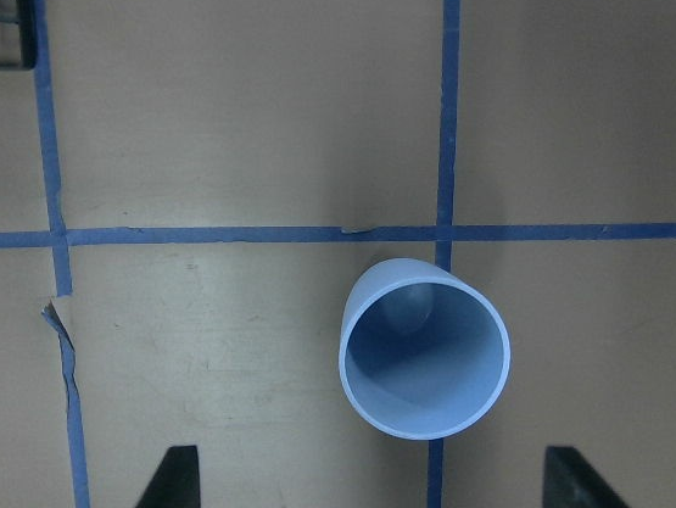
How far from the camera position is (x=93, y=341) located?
36.4 cm

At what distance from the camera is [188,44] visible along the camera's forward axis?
1.085 ft

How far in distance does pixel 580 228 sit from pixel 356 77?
0.558 ft

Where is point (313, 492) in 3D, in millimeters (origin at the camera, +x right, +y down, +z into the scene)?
(-17, 166, 391)

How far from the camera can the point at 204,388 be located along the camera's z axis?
373 mm

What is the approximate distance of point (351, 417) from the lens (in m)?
0.381

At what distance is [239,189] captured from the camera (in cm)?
34.9

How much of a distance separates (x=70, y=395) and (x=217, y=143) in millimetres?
195

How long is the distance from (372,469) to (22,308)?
0.838 feet

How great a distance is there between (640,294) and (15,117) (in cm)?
40.8

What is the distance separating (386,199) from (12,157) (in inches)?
9.10

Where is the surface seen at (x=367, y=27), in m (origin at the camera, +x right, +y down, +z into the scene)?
(0.017, -0.134, 0.332)

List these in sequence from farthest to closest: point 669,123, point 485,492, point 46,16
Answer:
1. point 485,492
2. point 669,123
3. point 46,16

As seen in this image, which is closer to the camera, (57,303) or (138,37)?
(138,37)

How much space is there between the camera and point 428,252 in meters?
0.361

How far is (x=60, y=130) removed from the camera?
33.8 cm

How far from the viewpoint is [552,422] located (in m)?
0.387

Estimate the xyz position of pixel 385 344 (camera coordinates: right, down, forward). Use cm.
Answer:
(3.0, 5.8, 36.2)

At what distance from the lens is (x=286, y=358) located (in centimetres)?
37.2

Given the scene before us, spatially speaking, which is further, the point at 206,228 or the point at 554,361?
the point at 554,361

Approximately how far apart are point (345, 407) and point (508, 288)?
0.134m

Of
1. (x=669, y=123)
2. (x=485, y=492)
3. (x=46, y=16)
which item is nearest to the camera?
(x=46, y=16)
